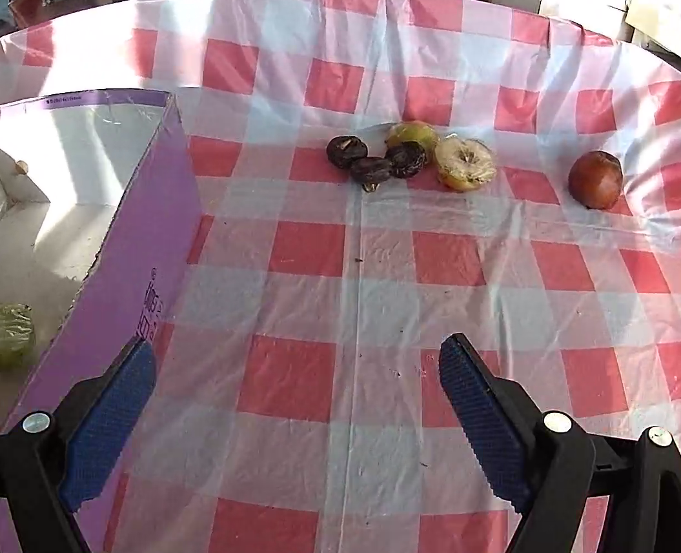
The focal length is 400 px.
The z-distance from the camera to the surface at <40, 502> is 4.4cm.
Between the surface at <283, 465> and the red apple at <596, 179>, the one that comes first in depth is the surface at <283, 465>.
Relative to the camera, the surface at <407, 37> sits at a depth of 34.8cm.
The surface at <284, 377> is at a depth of 24.7cm.
